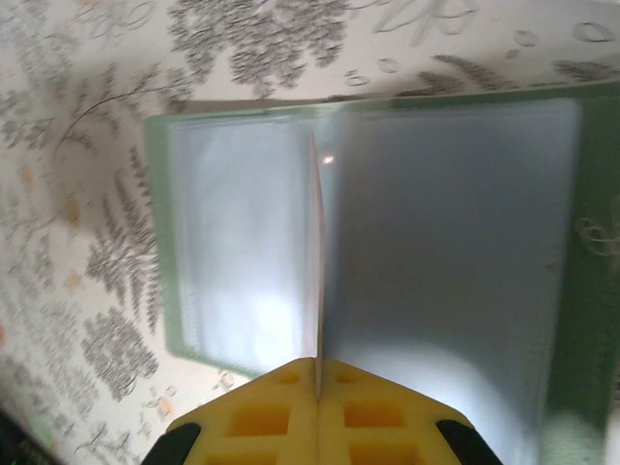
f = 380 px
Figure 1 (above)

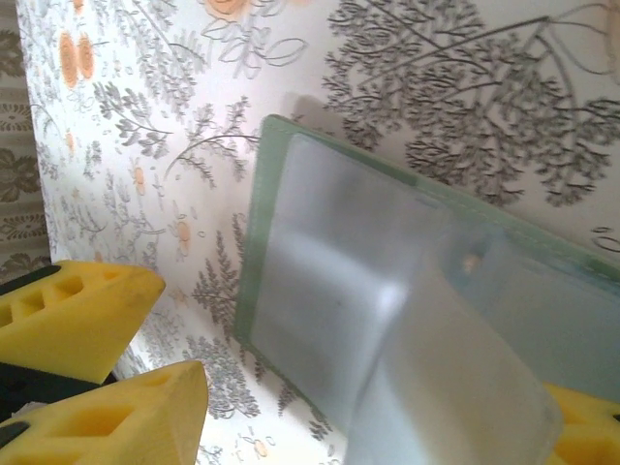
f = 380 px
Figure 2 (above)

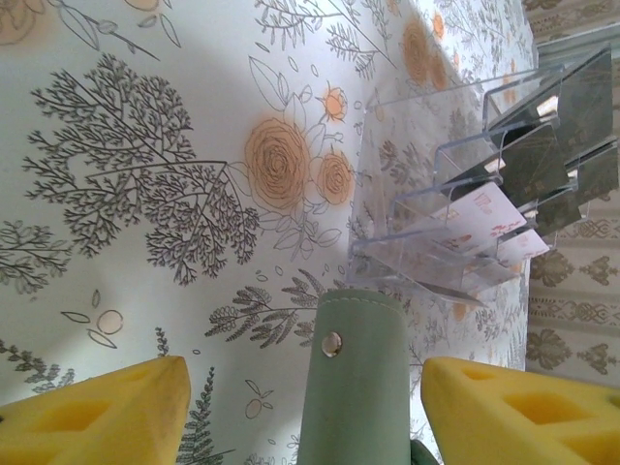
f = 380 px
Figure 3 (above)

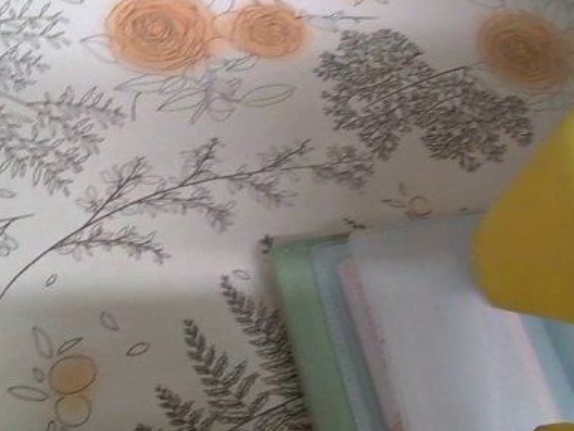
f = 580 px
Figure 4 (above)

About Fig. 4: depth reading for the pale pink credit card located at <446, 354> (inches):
6.9
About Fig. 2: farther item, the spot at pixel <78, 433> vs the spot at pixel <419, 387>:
spot at pixel <419, 387>
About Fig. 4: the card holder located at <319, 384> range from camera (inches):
6.5
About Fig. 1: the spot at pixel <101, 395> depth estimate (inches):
9.2
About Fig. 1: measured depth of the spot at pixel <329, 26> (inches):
4.6
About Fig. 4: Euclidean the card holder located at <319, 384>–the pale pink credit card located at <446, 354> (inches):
1.6
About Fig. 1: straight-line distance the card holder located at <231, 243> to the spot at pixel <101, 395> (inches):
6.3
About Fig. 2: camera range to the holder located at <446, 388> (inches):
3.3
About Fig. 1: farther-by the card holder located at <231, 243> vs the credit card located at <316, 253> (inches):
0.9
